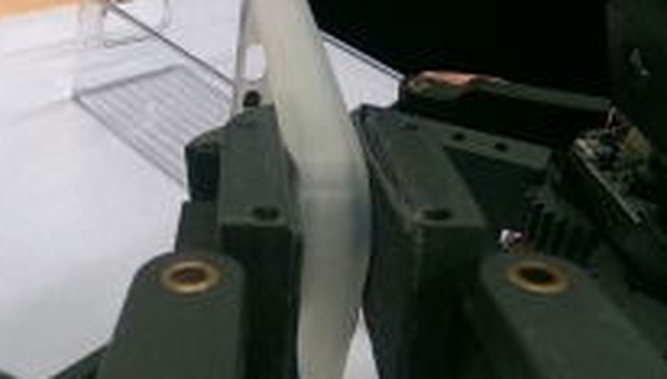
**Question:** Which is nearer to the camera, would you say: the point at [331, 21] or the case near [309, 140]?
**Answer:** the case near [309, 140]

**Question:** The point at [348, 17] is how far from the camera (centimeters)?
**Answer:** about 137.2 cm

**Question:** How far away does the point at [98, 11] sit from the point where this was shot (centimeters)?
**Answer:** about 37.3 cm

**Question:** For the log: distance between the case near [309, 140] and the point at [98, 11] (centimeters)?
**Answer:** about 32.0 cm

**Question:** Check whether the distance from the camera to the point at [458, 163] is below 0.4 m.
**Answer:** yes

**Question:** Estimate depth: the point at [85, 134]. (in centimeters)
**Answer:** about 38.1 cm

